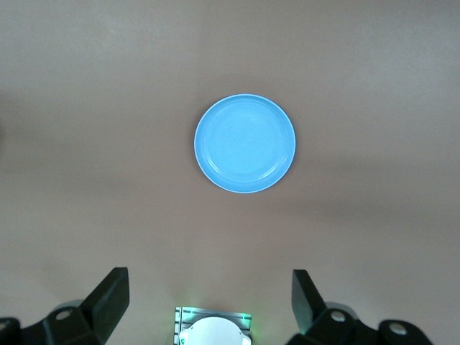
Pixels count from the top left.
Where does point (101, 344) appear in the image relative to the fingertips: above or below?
below
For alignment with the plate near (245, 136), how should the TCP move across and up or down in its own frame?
right: 0.042 metres, up: 0.087 metres
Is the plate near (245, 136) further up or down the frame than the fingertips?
up
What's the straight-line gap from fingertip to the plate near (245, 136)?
0.420 metres
